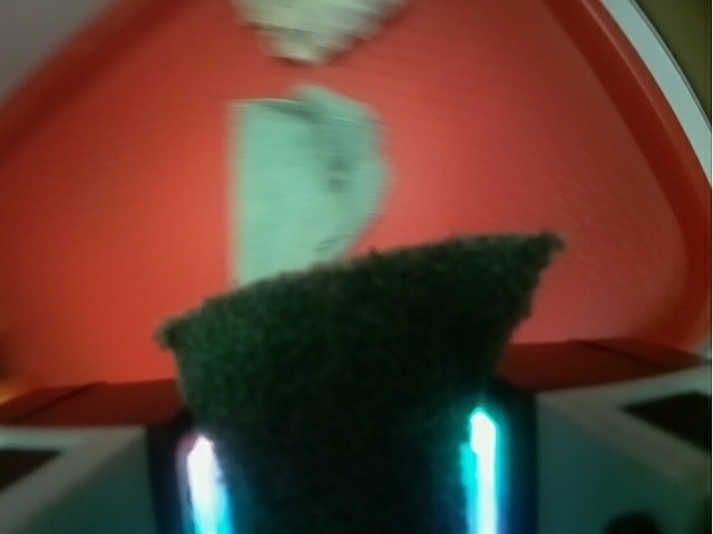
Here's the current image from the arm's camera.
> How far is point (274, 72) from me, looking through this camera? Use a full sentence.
Point (274, 72) has a depth from the camera of 0.178 metres.
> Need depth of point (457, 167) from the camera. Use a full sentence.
Measured from the camera, point (457, 167) is 0.177 metres away.
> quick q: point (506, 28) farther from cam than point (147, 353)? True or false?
False.
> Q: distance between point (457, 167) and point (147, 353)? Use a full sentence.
From point (457, 167) to point (147, 353) it is 0.189 metres.
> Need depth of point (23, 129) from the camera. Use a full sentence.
In this image, the depth of point (23, 129) is roughly 0.187 metres.
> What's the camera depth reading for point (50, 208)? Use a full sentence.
Point (50, 208) is at a depth of 0.193 metres.
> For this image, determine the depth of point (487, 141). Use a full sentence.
The range from the camera to point (487, 141) is 0.175 metres.
